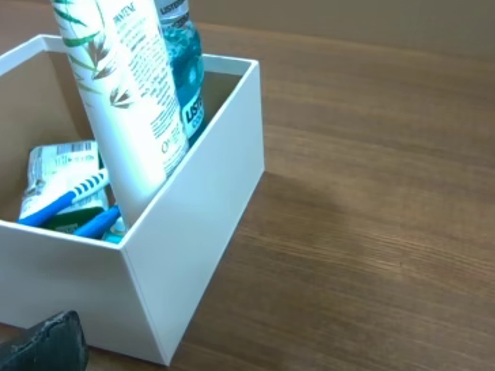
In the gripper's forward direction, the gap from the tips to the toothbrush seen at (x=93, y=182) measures 8.4 in.
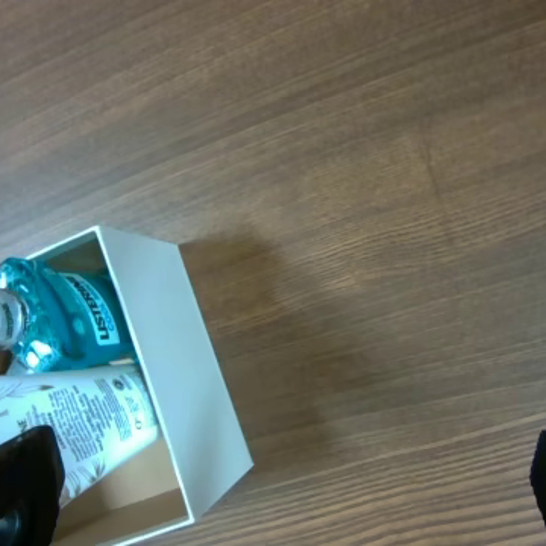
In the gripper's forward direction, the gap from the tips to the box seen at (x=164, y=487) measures 8.2 in.
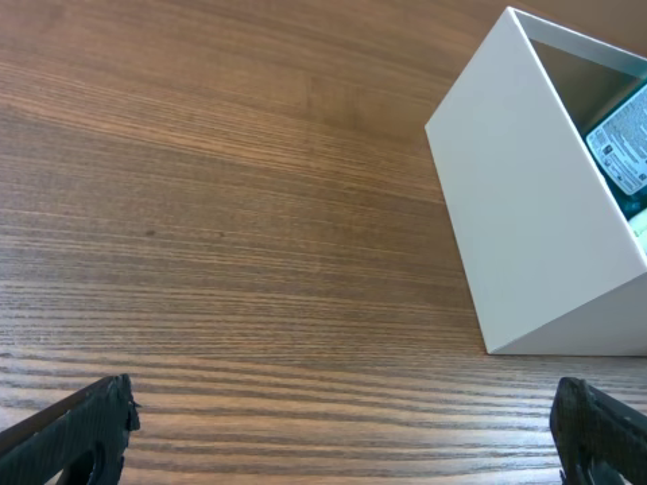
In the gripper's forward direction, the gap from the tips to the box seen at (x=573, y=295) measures 3.7 in.
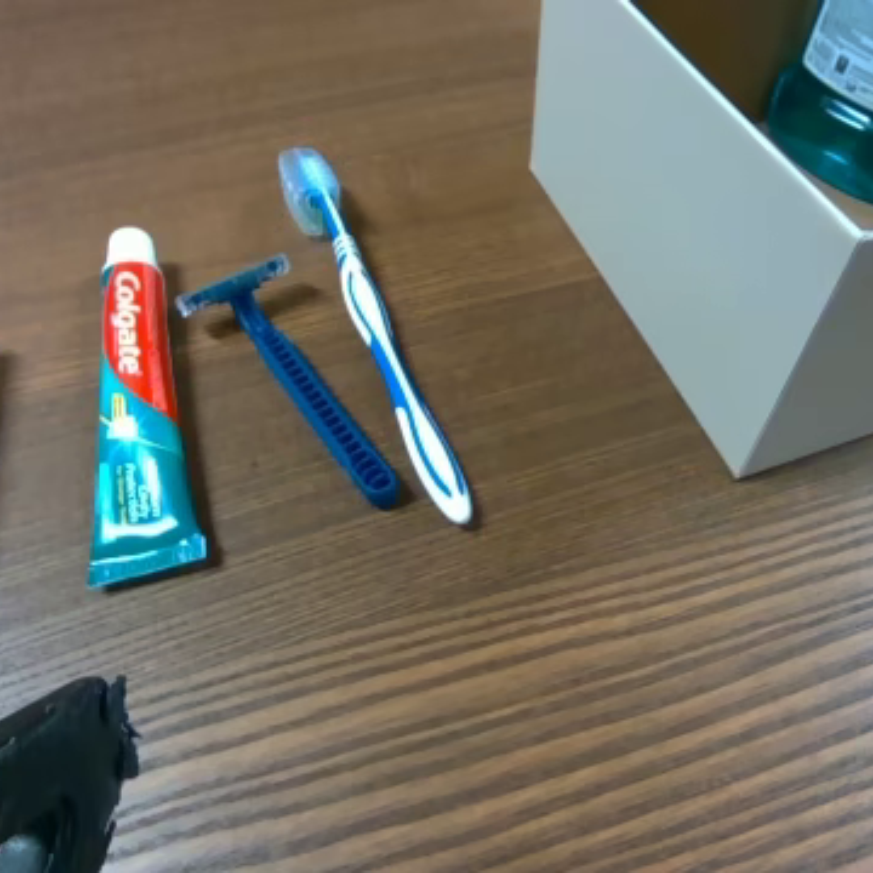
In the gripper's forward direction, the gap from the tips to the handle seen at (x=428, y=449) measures 6.1 in.
